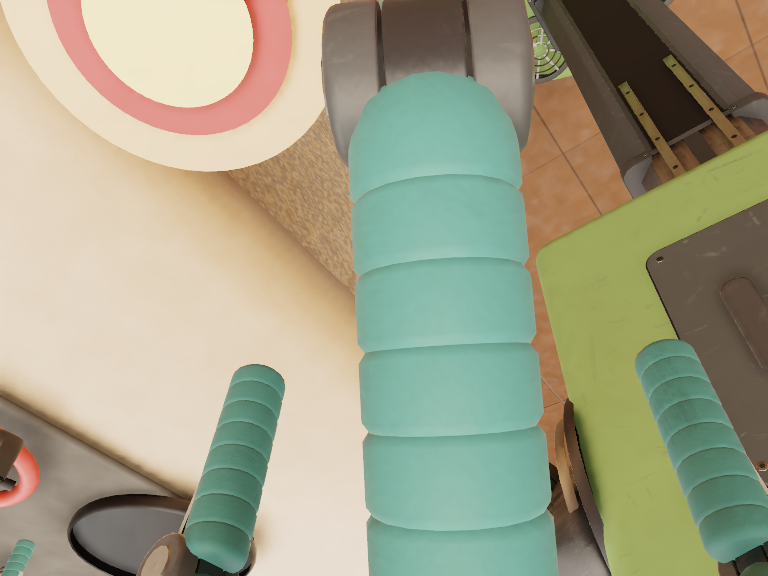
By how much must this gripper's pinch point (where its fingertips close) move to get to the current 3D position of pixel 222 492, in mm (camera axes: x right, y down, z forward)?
(-48, 45, -7)

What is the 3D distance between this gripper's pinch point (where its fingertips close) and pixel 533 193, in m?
1.636

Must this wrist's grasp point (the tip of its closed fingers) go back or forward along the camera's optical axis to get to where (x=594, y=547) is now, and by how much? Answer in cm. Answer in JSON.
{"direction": "forward", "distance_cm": 11.6}

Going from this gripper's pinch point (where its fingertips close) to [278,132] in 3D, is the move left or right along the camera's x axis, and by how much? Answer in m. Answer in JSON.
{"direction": "left", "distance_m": 0.068}

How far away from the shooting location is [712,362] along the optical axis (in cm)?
25.0

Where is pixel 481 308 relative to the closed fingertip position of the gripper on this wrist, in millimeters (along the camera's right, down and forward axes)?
(-7, 4, -91)

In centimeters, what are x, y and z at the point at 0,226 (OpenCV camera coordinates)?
(-26.0, -4.2, 40.6)

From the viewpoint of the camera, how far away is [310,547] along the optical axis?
2.301ft

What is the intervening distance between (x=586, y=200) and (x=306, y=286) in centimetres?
141.1

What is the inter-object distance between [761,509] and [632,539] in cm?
13.3

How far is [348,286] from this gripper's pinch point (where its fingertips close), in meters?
0.554

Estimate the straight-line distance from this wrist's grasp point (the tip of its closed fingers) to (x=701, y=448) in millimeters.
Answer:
61

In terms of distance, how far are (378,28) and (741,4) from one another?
1650 mm

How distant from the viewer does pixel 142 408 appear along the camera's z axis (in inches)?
21.08

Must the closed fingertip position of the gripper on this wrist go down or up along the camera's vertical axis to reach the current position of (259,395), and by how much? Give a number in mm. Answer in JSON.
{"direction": "down", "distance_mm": 28}

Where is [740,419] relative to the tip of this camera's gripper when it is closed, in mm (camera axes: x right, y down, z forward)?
(122, 52, 96)

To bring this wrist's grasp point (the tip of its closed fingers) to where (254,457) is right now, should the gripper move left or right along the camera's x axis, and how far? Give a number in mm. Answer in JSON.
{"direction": "left", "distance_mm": 43}

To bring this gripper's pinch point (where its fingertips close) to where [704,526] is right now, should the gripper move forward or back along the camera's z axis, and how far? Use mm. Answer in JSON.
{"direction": "back", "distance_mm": 20}

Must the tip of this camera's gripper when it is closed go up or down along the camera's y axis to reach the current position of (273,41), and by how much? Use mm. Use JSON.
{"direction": "up", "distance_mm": 111}

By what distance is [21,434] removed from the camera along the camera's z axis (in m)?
0.543
